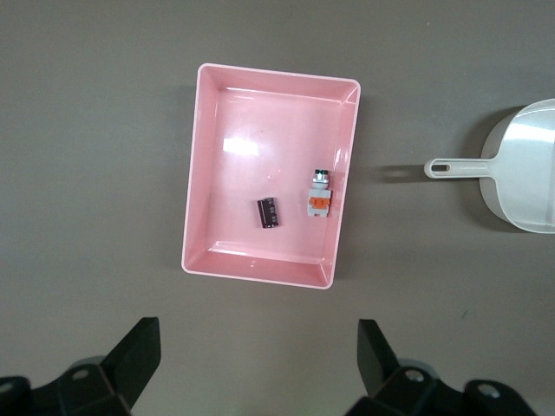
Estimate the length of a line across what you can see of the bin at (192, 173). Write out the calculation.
Physical size ≈ 32.2 cm
Edges: (256, 280), (280, 71)
Size in pixels = √((280 - 256)² + (280 - 71)²) = 210 px
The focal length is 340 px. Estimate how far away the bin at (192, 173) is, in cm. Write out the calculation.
Distance = focal length × physical size / size in pixels = 340 × 32.2 / 210 = 52.1 cm
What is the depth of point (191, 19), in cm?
57.8
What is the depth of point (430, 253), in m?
0.622
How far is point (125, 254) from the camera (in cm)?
62.9
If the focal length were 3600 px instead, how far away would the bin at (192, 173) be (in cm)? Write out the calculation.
Distance = focal length × physical size / size in pixels = 3600 × 32.2 / 210 = 552.0 cm
